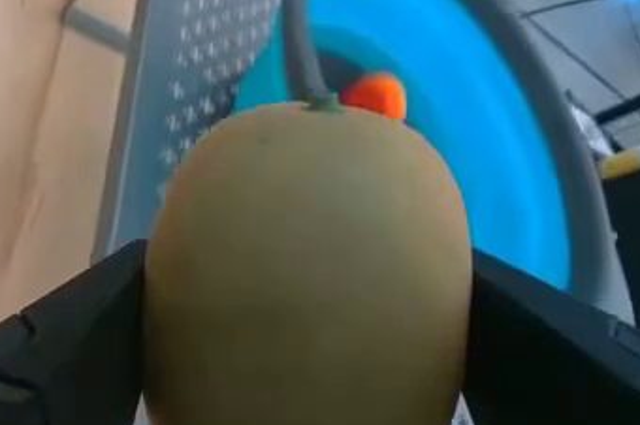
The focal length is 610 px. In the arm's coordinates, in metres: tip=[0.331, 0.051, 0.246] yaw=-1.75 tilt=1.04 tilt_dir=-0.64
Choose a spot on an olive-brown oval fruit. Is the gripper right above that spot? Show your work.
Olive-brown oval fruit: at (309, 284)
Spot straight below the gripper: (309, 261)
Error right in the picture: about -0.020 m
Error up in the picture: about -0.014 m
Picture right, in the arm's axes = (cos(yaw), sin(yaw)) = (cos(-1.75), sin(-1.75)) = (-0.178, -0.984)
Picture up, in the arm's axes = (-sin(yaw), cos(yaw)) = (0.984, -0.178)
Move = error right * picture right + error up * picture up = -0.020 * (-0.178, -0.984) + (-0.014) * (0.984, -0.178) = (-0.010, 0.022) m
Goal = tip + move = (0.331, 0.051) + (-0.010, 0.022) = (0.321, 0.073) m
Length of the move = sqrt((-0.010)^2 + 0.022^2) = 0.024 m
Lined up (within 0.02 m)? 0.024 >= 0.02, so no
